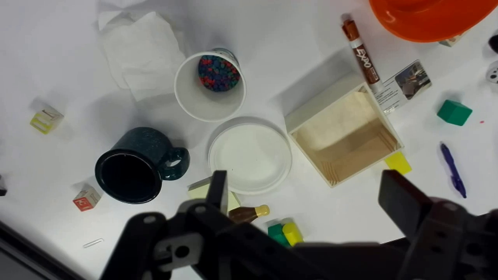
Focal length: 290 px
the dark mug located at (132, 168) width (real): 12.9 cm
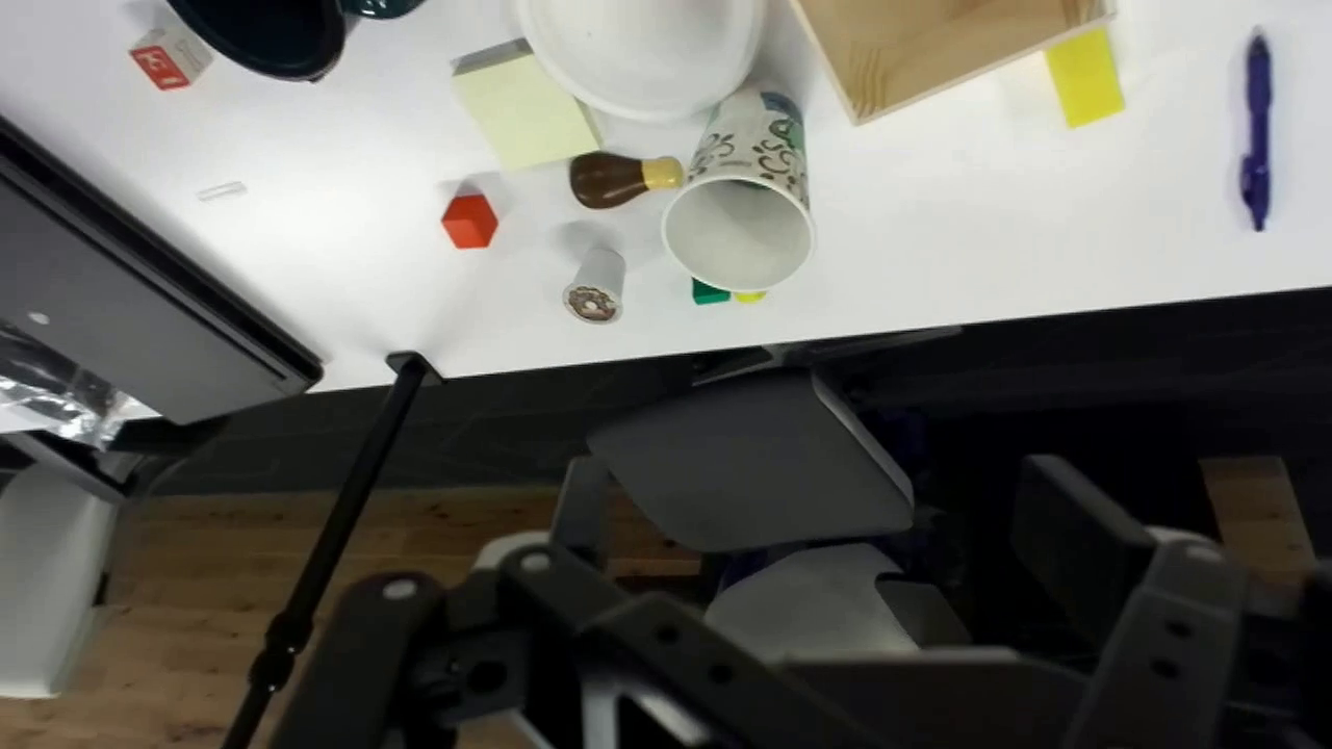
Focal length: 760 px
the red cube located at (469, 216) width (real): 4.2 cm
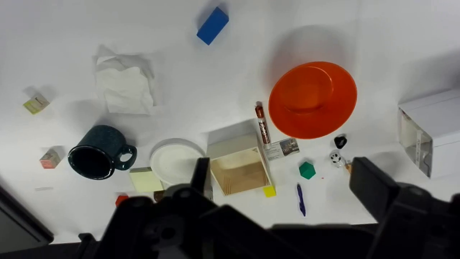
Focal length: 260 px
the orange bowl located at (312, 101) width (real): 17.6 cm
